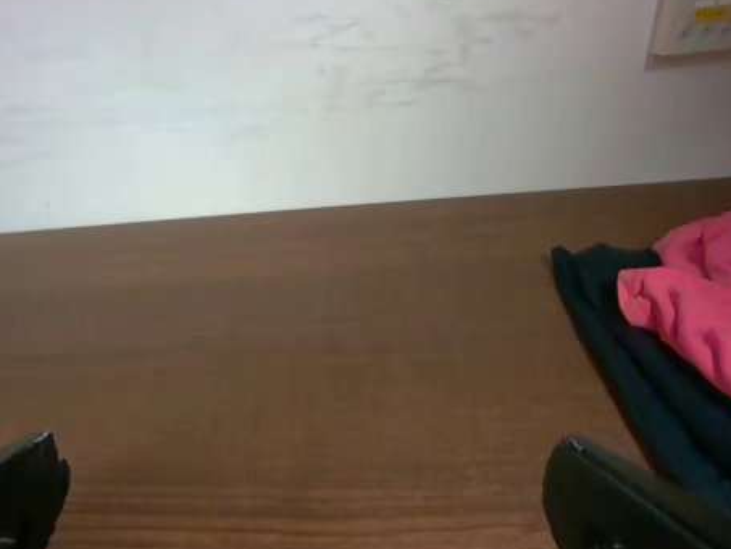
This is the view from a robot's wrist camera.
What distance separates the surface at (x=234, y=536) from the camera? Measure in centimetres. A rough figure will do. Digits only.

26

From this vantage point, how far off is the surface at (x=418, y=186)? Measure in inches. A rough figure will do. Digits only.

24

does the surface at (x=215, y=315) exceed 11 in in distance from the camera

yep

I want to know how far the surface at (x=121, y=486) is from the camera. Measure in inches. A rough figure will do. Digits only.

11

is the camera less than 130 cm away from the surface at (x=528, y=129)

yep

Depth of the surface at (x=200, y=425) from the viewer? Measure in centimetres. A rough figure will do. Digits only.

33

